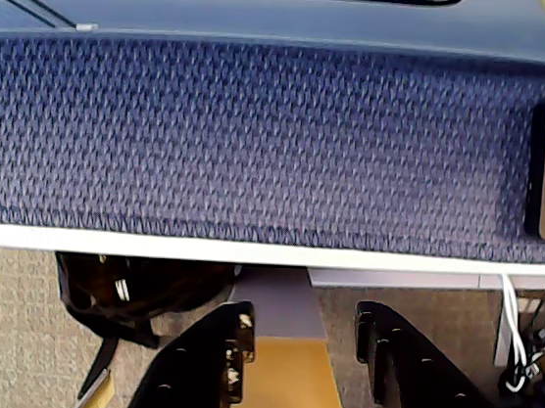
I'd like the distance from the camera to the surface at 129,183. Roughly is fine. 33 centimeters or so.
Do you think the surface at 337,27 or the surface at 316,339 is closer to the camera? the surface at 337,27
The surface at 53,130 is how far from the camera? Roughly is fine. Estimated at 33 centimeters.
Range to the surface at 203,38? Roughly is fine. Around 32 centimeters.
